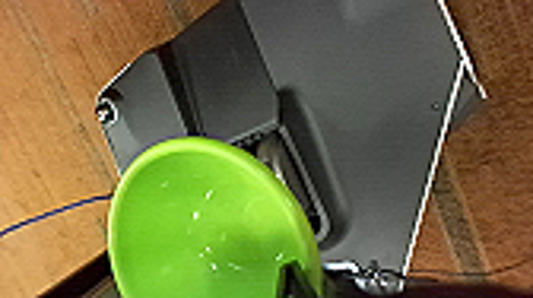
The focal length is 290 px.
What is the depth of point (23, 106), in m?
1.199
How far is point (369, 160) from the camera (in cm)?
39.5
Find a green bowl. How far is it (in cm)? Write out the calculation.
Location: (210, 226)
Edge pixels: (112, 217), (302, 217)
Span in the image = 302 - 112 = 190 px
Physical span ≈ 10.1 cm
Depth = focal length · physical span / span in the image = 290 · 10.1 / 190 = 15.4 cm
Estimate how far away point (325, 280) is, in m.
0.128
